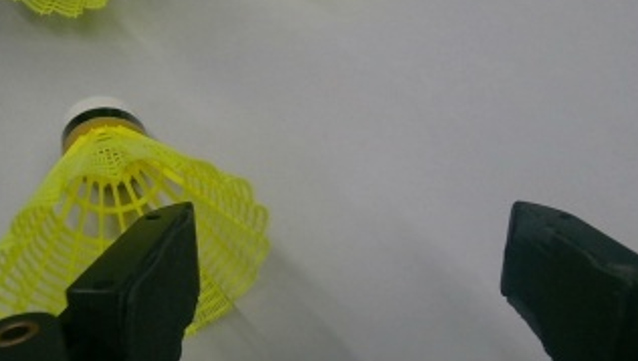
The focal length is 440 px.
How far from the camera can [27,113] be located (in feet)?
0.53

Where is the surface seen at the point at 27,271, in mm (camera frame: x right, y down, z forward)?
(-86, 27, 126)

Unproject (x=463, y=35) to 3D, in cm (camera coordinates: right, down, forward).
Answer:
(7.8, -7.9, 24.2)

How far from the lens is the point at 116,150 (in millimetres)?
122

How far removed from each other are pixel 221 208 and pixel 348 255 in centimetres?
4.7

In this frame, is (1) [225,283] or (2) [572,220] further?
(1) [225,283]

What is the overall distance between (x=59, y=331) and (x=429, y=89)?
0.19m

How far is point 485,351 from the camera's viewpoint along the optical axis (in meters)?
0.14

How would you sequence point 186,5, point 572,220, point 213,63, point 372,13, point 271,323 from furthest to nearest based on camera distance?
point 372,13
point 186,5
point 213,63
point 271,323
point 572,220

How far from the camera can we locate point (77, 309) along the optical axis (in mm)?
61

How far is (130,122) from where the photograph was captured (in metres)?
0.14

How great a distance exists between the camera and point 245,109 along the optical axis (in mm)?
183

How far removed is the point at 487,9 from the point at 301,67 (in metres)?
0.13

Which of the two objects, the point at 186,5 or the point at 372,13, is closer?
the point at 186,5

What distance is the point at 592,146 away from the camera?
0.681 feet

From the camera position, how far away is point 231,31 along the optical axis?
0.21 metres

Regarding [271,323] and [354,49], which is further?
[354,49]

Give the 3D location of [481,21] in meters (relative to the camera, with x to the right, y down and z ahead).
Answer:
(0.092, -0.090, 0.253)

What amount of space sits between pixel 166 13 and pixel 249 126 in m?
0.08

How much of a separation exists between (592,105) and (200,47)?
0.641 feet

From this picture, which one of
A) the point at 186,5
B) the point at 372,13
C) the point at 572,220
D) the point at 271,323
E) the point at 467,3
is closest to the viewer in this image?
the point at 572,220

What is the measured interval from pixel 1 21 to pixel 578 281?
230mm

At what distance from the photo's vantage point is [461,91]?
0.21m
